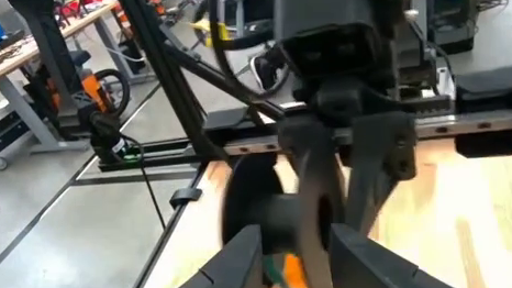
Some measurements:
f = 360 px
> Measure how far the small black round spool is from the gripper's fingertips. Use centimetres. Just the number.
3.3
